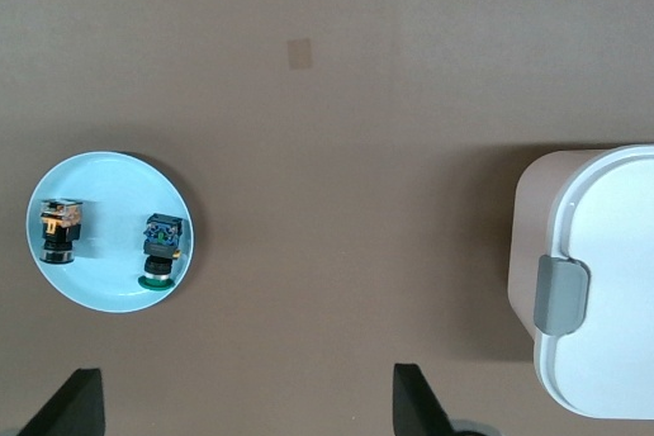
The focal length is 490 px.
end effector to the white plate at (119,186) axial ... 0.37 meters
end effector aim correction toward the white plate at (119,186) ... 0.17 meters to the left, 0.03 meters up
